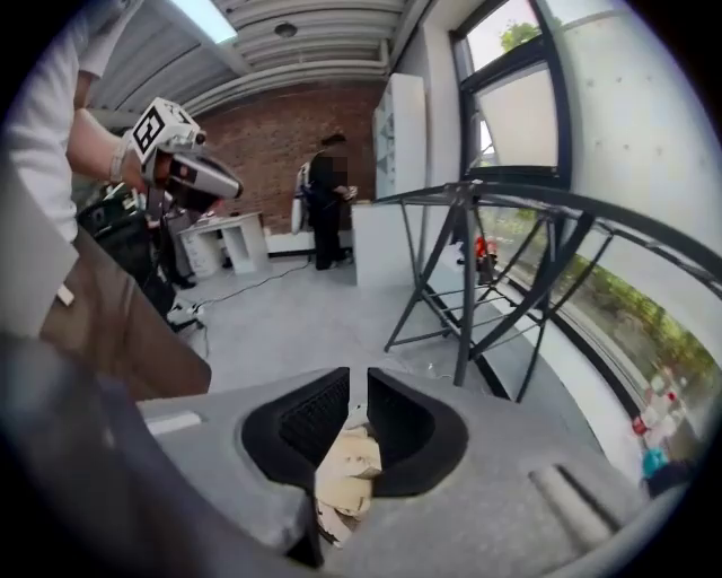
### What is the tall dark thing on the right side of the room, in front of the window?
It is a dark frame made of thin bars.

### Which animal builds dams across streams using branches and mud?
Beavers build dams across streams.

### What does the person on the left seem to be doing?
Holding up a handheld device

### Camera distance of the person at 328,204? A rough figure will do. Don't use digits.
One hundred sixty-five centimetres

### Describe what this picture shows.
A wide, round view of a bright room with a brick wall, white furniture and large windows, with people standing around and a gripper's black jaws in the foreground.

